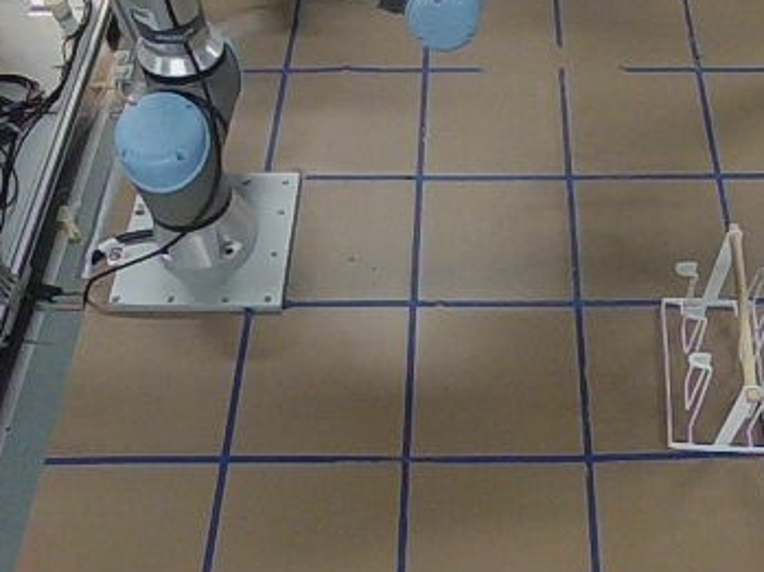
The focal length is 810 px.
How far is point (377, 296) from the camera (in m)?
1.184
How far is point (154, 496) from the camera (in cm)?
103.8
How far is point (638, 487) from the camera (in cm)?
104.0
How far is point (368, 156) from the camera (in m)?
1.319
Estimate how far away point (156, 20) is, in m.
1.005
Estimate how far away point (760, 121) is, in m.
1.354
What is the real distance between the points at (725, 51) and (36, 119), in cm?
189.2
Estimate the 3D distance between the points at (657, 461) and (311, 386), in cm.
47.9
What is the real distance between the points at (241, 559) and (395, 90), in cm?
81.8
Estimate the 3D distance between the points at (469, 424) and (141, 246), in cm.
56.6
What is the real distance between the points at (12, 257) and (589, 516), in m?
1.718
